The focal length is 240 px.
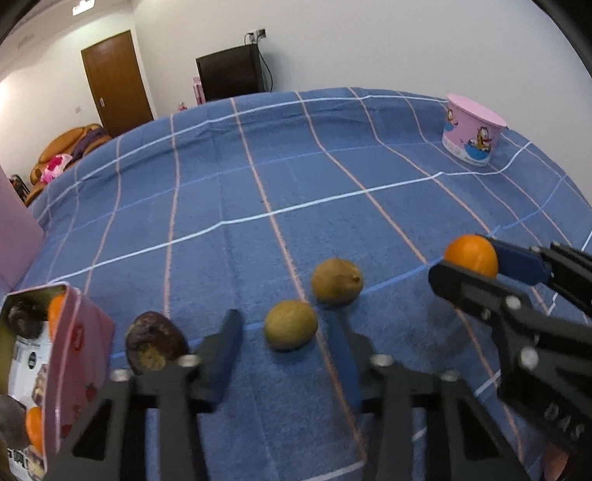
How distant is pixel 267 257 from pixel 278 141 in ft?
0.587

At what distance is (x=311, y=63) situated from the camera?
106.2 cm

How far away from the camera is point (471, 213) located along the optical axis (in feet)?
0.593

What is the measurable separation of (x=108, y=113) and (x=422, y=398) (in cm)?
443.1

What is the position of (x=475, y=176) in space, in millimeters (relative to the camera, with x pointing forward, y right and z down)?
(238, 237, -88)

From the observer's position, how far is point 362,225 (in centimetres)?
17.9

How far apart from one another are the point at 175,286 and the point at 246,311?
0.057 meters

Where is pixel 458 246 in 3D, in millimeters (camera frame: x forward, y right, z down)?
(102, 84, 2)

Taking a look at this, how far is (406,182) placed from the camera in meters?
0.220

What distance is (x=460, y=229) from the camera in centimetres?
16.9

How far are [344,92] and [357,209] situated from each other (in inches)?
8.93

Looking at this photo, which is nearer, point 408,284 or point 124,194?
point 408,284

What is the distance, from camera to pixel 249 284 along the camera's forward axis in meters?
0.147

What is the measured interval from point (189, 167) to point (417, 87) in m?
1.014

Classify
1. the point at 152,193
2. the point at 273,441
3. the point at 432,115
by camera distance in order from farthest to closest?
the point at 432,115
the point at 152,193
the point at 273,441

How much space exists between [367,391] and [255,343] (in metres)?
0.074

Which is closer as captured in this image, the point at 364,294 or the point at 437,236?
the point at 364,294

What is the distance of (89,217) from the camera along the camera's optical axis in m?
0.223

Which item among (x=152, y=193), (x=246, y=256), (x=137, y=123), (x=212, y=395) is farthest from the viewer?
(x=137, y=123)

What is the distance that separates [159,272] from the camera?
15.7 centimetres

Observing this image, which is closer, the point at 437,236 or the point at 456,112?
the point at 437,236

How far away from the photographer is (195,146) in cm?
26.3

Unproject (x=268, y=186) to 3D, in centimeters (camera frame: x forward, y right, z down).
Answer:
(22.4, -2.7, -5.2)
